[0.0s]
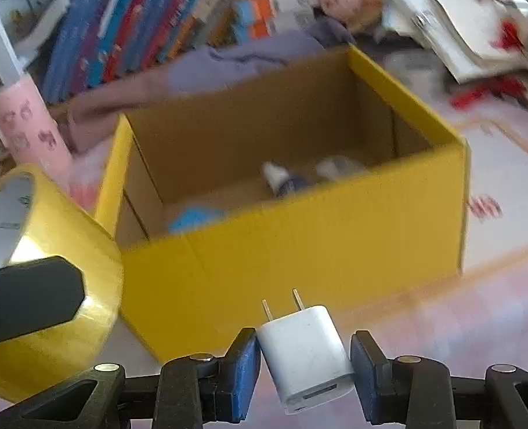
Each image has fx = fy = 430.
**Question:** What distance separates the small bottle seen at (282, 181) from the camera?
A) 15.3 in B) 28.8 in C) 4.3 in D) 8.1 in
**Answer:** A

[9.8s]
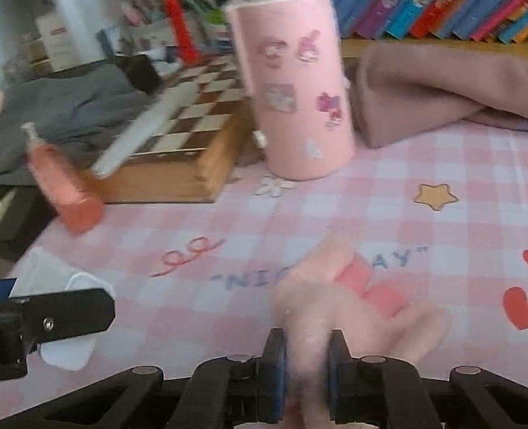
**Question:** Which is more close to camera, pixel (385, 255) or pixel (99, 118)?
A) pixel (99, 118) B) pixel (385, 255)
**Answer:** B

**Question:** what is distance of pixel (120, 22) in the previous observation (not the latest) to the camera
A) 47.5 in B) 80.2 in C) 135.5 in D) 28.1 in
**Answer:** D

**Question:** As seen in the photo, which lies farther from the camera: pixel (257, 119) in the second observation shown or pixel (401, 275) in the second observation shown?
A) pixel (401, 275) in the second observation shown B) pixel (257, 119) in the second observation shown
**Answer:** B

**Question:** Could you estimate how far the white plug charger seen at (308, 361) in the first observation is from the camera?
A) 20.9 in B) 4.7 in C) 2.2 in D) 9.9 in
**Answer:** B

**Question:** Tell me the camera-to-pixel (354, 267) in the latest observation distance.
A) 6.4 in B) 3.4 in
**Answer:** A

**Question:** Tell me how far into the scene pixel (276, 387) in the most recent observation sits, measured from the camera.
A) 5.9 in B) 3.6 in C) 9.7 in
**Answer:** B

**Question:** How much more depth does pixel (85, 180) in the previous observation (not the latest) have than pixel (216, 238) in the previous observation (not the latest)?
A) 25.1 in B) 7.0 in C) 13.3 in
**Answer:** C

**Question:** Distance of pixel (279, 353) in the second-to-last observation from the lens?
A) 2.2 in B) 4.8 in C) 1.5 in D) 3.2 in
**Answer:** B

